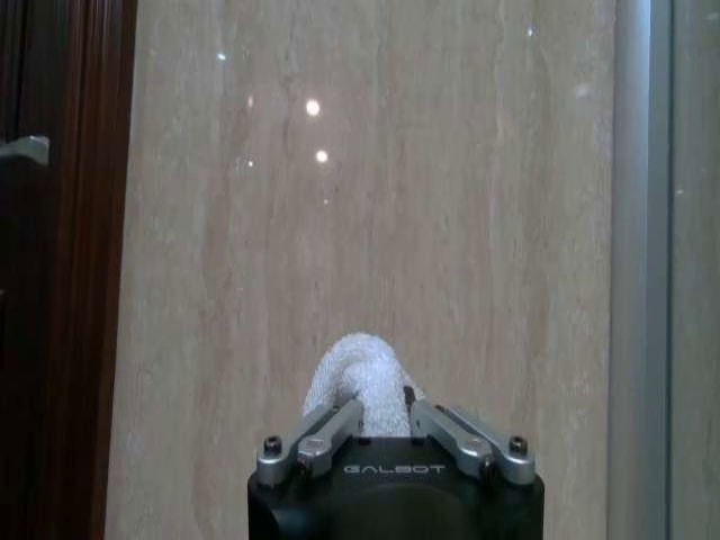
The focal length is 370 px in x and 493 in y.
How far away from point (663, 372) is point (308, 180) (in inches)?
14.96

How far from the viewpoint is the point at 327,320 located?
15.00 inches

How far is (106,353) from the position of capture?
0.35 m

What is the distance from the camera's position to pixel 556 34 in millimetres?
406

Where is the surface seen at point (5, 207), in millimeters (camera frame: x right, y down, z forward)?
(-451, -65, 456)

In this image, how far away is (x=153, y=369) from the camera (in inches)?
14.68

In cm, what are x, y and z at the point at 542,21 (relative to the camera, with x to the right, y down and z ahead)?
(20.1, -21.4, 40.7)

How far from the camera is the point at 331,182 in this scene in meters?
0.39

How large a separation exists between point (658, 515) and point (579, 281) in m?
0.18

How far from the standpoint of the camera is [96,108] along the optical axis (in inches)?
14.30

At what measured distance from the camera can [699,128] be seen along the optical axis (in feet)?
1.17

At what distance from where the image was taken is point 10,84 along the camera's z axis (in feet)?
1.53

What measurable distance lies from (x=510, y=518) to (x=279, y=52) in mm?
393

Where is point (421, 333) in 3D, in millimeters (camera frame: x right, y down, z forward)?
(60, 45, 383)

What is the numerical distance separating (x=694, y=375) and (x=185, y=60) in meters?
0.56

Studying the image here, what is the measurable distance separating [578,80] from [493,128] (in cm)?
10.8

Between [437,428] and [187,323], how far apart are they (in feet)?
1.02

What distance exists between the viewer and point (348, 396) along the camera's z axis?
0.18 m
